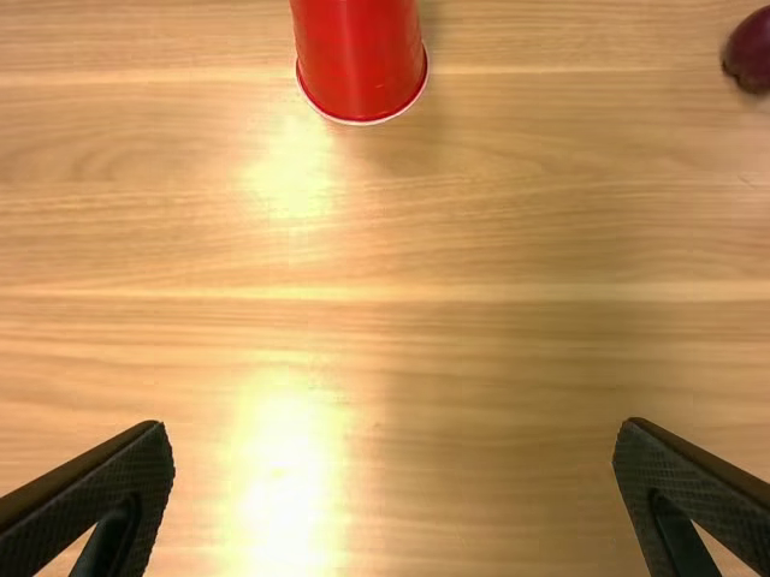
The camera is 0.298 metres above the tabletop.
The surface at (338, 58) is 0.055 metres above the tabletop.
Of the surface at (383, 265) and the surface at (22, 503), the surface at (383, 265) is lower.
